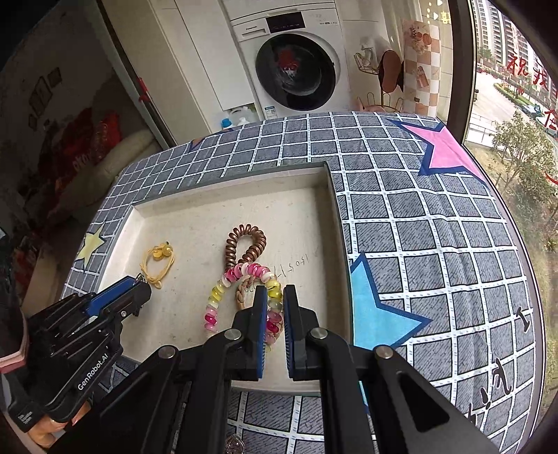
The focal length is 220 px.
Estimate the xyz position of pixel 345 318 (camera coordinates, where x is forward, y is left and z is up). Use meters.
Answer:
(0.139, -0.052, -0.057)

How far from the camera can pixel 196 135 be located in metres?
1.058

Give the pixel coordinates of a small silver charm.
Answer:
(235,445)

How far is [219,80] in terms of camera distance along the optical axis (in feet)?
3.484

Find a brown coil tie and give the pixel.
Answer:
[248,240]

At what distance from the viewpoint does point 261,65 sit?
3.055 ft

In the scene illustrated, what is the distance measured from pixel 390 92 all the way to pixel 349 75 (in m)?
0.298

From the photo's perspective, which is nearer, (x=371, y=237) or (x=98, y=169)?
(x=371, y=237)

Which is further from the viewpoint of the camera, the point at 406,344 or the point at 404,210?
the point at 404,210

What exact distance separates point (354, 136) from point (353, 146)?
3.0cm

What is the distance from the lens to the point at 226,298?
0.613ft

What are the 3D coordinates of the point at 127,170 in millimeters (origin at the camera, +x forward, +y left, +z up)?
(460, 390, 183)

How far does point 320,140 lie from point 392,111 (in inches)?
43.39

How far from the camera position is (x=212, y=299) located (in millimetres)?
147

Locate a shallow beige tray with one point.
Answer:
(331, 195)

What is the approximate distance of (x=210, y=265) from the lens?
213 mm

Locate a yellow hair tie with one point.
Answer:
[158, 260]

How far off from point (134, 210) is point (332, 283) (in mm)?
297

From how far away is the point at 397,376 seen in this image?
2.04 inches

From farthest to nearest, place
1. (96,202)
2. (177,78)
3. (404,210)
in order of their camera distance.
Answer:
(96,202) > (177,78) > (404,210)

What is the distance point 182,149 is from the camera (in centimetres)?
40.7
